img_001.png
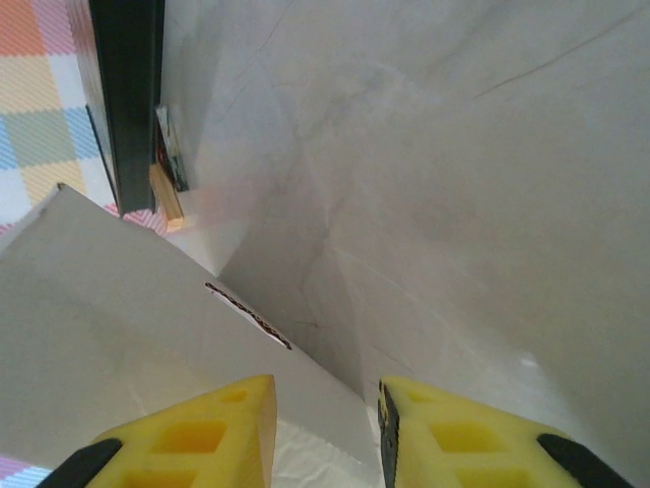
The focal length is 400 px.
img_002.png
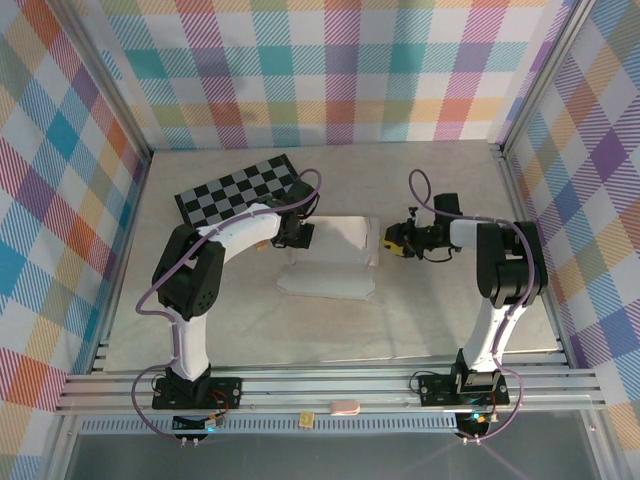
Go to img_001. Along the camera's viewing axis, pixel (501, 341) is 0.09 m out.
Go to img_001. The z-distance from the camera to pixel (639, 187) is 0.06 m.
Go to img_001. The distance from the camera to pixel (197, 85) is 0.24 m.
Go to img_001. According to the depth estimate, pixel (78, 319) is 0.09 m from the camera.
